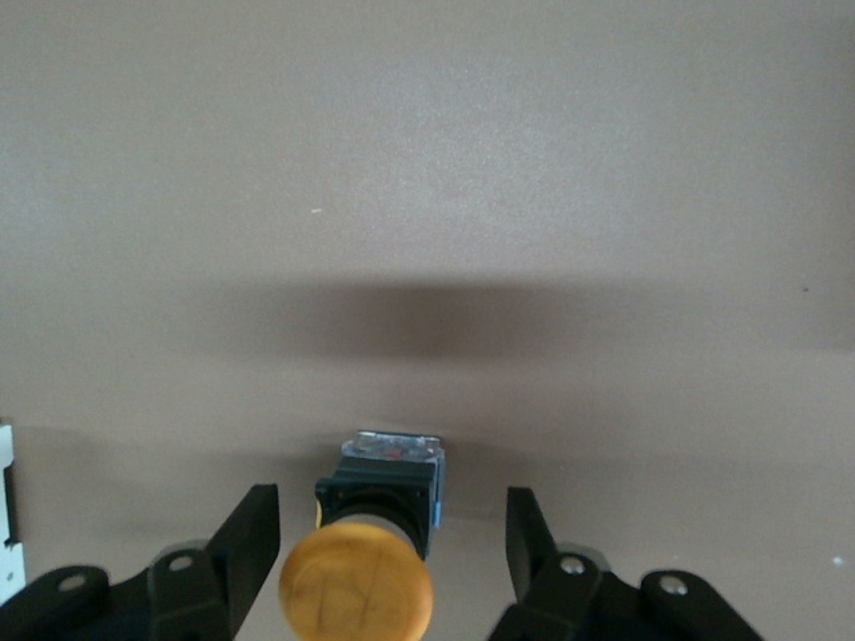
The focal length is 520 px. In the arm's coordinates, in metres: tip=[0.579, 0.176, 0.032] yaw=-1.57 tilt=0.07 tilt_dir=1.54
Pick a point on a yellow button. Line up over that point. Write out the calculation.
Yellow button: pixel (357, 582)
Going straight down, the gripper lands at: (396, 510)
Gap right in the picture ≈ -0.005 m
Gap up in the picture ≈ 0.001 m
Picture right, in the arm's axes = (cos(yaw), sin(yaw)) = (cos(-1.57), sin(-1.57)) = (0.001, -1.000)
Picture up, in the arm's axes = (-sin(yaw), cos(yaw)) = (1.000, 0.001)
Move = gap right * picture right + gap up * picture up = -0.005 * (0.001, -1.000) + 0.001 * (1.000, 0.001) = (0.001, 0.005) m
Goal = tip + move = (0.579, 0.176) + (0.001, 0.005) = (0.580, 0.181) m
Length of the move = sqrt(0.001^2 + 0.005^2) = 0.005 m
Lined up before moving (within 0.02 m)? 0.005 < 0.02, so yes
